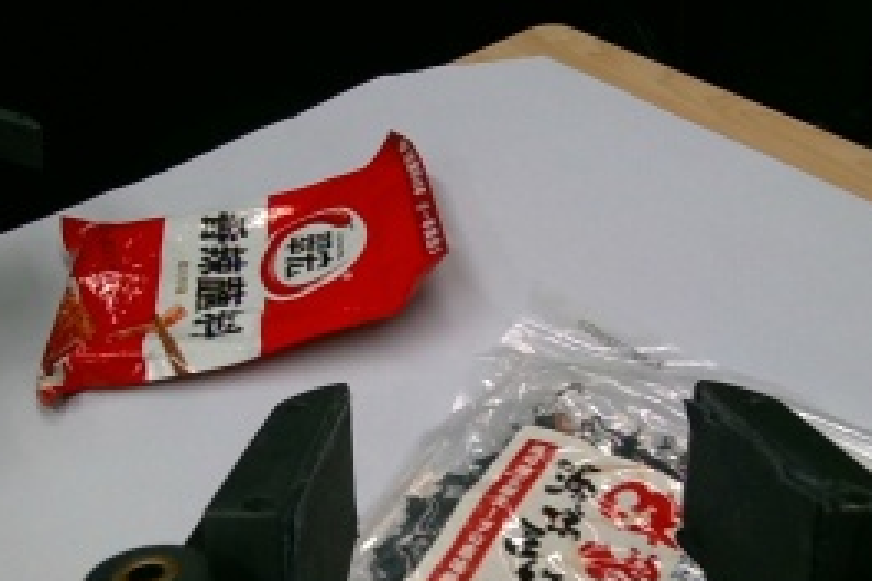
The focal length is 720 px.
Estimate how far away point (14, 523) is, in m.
0.31
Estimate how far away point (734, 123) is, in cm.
48.7
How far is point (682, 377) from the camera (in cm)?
31.0
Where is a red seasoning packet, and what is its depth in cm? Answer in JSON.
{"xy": [199, 292], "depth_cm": 38.7}
